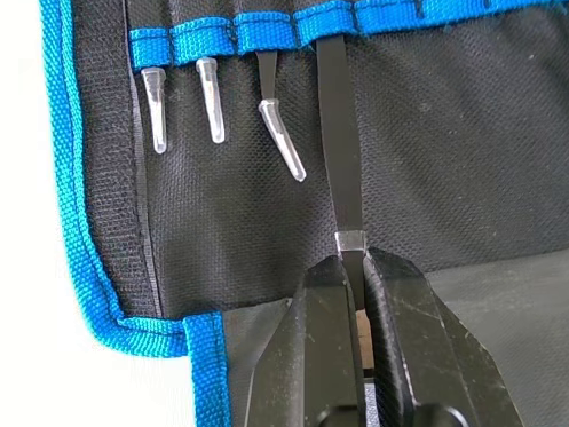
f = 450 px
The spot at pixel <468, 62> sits 12.4 cm from the camera.
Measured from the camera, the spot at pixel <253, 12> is 12.1 cm away.
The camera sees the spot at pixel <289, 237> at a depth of 11.8 cm.
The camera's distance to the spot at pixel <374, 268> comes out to 8.4 cm.
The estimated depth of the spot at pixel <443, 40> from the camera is 12.5 cm.
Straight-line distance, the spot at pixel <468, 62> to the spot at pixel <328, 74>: 4.1 cm.
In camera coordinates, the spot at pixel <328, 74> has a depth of 12.1 cm.
